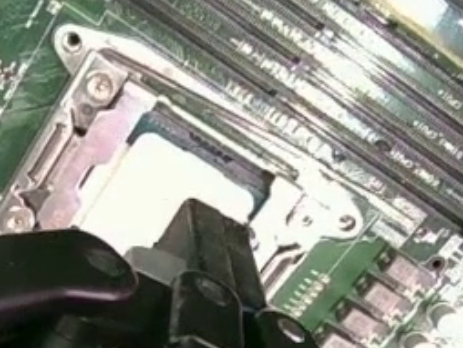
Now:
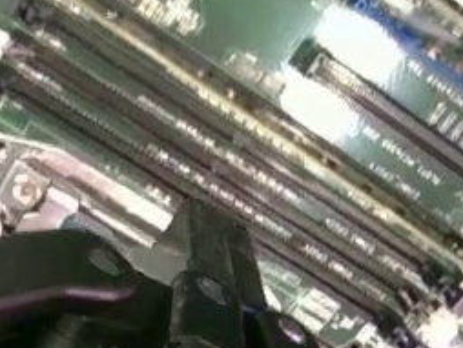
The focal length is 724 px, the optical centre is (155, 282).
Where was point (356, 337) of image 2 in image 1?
[439, 253]
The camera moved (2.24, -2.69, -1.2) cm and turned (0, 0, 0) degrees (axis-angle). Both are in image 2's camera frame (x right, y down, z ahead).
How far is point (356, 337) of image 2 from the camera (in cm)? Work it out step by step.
In image 1: (439, 253)
Lens distortion: small
With the camera's turn undone = (439, 253) rotated by (0, 0, 0) degrees = (439, 253)
Disparity in y = 253 - 337 = -84 px
Pixels from centre = 253 - 282 = -29 px
Depth = (focal length × move down - pixels from centre × move ahead) / disparity = (724 × (-2.69) - (-29) × (-1.2)) / (-84) = (-1947.56 - 34.8) / (-84) = -1982.36 / (-84) = 23.6 cm
